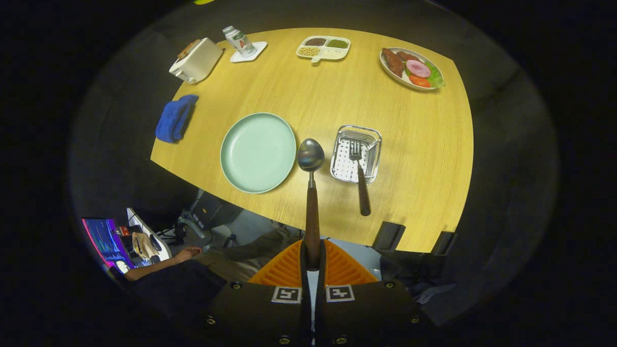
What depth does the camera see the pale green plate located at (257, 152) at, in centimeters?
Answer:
39.8 centimeters
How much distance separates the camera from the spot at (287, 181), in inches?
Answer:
15.0 inches
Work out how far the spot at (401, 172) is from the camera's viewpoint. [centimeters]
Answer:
32.4 centimeters
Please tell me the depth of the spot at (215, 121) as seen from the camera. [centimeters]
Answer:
44.8 centimeters
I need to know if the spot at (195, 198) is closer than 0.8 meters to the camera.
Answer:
No
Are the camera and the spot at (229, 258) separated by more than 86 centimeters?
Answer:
No
